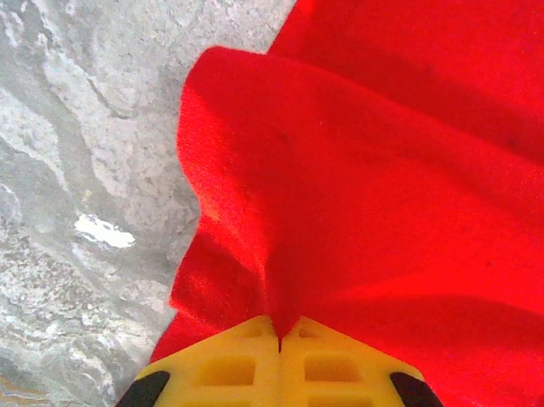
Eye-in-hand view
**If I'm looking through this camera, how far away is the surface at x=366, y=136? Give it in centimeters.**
10.4 centimeters.

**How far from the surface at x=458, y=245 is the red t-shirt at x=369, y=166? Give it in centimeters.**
4.2 centimeters.

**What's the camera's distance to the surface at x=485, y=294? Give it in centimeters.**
12.3 centimeters.

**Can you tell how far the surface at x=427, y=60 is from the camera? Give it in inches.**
4.0 inches.

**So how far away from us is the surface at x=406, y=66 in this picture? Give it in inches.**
4.0 inches.

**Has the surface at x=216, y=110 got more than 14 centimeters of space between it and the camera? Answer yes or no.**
No.

